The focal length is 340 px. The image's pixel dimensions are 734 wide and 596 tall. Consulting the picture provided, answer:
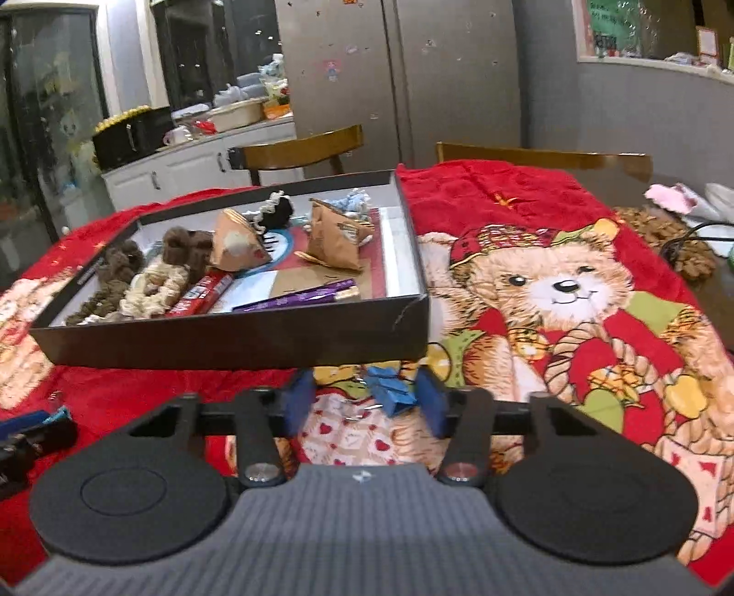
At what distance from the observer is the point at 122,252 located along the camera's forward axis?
291 mm

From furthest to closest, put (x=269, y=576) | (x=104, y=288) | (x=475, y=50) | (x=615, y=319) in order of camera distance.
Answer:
1. (x=475, y=50)
2. (x=104, y=288)
3. (x=615, y=319)
4. (x=269, y=576)

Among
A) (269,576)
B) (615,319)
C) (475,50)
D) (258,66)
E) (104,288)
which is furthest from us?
(258,66)

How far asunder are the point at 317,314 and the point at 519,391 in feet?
0.34

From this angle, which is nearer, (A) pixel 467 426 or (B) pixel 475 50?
(A) pixel 467 426

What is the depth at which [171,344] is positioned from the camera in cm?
17.6

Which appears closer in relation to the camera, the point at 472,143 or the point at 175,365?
the point at 175,365

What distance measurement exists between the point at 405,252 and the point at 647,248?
0.21 meters

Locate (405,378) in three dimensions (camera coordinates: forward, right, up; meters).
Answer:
(0.166, 0.021, -0.043)

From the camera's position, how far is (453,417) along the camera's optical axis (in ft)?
0.27

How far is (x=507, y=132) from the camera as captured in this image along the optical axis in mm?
1202

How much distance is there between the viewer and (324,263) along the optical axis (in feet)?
0.83

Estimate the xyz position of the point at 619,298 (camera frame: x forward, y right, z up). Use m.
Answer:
(0.182, 0.171, -0.005)

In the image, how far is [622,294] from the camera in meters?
0.18

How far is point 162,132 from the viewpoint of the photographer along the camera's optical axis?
166.5 cm

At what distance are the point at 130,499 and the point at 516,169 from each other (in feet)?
1.52

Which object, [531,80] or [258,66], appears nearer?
[531,80]

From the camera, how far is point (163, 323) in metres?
0.17

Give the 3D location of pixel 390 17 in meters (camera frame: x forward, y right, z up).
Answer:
(0.969, 0.102, 1.016)

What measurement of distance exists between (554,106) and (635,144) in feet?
1.50

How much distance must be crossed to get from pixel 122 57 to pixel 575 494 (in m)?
2.79

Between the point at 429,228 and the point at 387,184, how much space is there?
79mm

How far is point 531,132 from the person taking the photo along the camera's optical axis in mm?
1214
